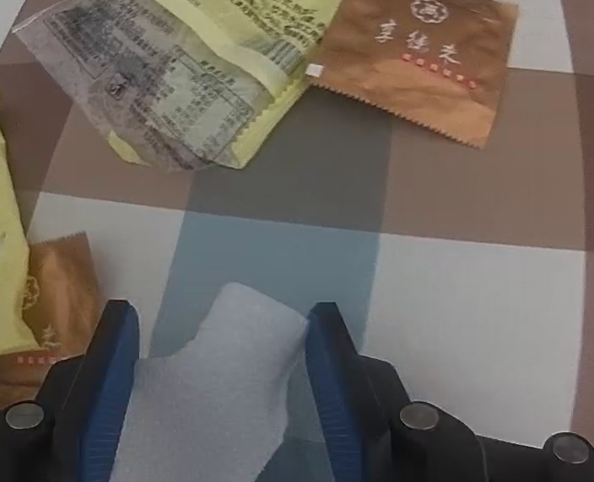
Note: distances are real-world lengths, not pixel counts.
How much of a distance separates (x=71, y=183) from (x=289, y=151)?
0.084m

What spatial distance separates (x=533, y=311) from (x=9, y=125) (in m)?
0.213

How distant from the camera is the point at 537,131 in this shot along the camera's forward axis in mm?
153

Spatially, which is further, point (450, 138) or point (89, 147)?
point (89, 147)

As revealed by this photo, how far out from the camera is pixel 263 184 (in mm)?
166

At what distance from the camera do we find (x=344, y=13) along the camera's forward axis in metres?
0.169

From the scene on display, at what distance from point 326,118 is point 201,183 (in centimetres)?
4.7

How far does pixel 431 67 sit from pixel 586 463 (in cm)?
12.8

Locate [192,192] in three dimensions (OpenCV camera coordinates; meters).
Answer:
(-0.035, -0.016, 0.170)

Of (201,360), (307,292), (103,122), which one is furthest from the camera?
(103,122)

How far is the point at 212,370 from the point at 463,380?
0.068 meters

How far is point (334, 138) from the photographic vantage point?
166 millimetres

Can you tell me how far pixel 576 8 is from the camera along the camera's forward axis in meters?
0.162

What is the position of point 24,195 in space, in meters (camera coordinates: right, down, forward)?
(-0.106, -0.016, 0.184)

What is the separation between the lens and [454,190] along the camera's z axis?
0.153 m

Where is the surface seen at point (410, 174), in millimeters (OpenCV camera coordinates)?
(35, -20, 157)

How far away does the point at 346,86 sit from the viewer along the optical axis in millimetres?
159

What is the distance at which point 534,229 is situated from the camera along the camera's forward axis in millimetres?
144

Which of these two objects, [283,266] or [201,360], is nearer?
[201,360]

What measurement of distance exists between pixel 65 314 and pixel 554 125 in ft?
0.560

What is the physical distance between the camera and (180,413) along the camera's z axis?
0.124m

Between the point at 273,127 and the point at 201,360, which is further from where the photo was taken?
the point at 273,127

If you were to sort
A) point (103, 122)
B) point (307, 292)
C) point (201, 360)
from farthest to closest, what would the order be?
1. point (103, 122)
2. point (307, 292)
3. point (201, 360)
